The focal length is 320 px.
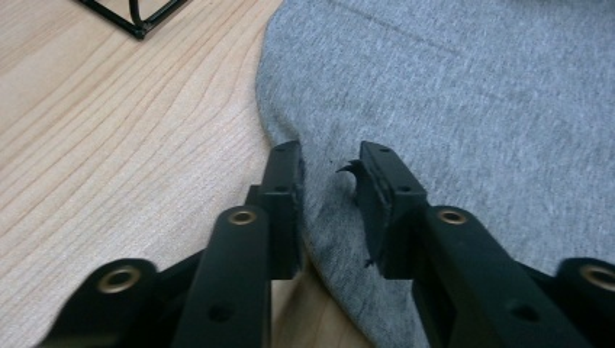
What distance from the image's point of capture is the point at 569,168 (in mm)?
107

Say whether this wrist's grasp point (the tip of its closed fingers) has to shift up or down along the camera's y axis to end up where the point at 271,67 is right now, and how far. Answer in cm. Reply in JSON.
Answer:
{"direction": "up", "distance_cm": 4.3}

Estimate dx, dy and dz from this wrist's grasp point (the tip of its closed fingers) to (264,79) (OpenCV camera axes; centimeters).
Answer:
(-2.6, -3.8, 0.7)

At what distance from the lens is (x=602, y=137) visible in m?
0.117

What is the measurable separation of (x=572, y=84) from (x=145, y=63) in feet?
0.575

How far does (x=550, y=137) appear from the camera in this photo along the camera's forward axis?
113 millimetres

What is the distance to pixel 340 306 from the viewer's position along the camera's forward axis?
0.091m

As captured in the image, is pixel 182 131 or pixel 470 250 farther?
pixel 182 131

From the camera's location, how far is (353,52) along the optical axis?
0.125 m

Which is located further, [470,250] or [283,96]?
[283,96]

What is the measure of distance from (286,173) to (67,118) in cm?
9.3

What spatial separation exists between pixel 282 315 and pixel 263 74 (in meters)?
0.087

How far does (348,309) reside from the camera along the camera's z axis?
0.086 m

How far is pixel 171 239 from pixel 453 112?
10.8cm

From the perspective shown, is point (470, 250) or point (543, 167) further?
point (543, 167)

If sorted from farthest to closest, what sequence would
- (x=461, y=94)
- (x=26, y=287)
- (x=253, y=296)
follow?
(x=461, y=94) > (x=26, y=287) > (x=253, y=296)

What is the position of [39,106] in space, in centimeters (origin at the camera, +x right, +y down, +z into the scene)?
(-10.1, -2.5, 11.7)

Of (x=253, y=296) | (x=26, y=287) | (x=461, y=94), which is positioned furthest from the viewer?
(x=461, y=94)

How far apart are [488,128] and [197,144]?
105mm

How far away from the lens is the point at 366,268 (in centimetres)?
8.9

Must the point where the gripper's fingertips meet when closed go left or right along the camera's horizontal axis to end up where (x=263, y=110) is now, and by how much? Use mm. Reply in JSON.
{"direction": "left", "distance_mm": 26}

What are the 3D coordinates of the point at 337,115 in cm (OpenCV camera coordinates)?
(1.0, -2.0, 10.9)

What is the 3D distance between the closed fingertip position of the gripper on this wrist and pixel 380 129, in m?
0.023

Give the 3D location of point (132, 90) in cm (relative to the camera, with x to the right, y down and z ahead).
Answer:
(-6.9, -3.3, 12.3)

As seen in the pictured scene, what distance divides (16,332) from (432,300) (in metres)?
0.113

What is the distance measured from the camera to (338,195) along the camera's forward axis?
0.318ft

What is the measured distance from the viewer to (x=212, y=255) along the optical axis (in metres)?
0.061
